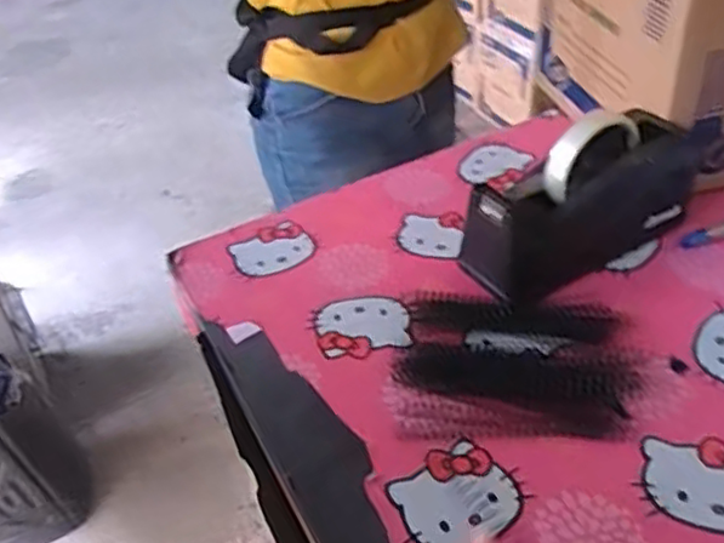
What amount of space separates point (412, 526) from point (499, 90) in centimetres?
212.2

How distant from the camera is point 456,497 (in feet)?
1.64

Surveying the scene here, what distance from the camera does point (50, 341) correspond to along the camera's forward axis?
2.05 metres

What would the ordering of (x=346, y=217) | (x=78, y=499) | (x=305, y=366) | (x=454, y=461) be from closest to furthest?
(x=454, y=461) < (x=305, y=366) < (x=346, y=217) < (x=78, y=499)

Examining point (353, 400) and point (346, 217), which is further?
point (346, 217)

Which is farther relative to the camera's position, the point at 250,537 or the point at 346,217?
the point at 250,537

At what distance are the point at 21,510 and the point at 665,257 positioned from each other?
124.6cm

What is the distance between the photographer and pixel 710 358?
0.58 m

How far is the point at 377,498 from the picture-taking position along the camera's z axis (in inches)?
19.64

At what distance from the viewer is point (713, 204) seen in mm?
724

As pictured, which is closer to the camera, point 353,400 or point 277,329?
point 353,400

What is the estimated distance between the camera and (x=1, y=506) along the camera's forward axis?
4.480 feet

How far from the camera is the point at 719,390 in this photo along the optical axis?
0.56 metres

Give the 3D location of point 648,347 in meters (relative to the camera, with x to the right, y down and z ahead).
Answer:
(0.218, 0.058, 0.585)

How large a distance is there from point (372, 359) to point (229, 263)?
0.19 metres

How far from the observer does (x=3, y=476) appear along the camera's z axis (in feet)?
4.36

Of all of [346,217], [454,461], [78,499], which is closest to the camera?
[454,461]

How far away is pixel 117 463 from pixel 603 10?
1.36 metres

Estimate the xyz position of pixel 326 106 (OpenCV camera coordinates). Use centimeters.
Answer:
(-4.3, -20.1, 90.6)

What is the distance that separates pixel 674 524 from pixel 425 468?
15.8 centimetres

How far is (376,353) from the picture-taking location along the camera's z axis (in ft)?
1.99

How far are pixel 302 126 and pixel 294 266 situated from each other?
10.97 inches

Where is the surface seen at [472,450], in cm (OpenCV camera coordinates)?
(7.6, 12.4, 52.6)
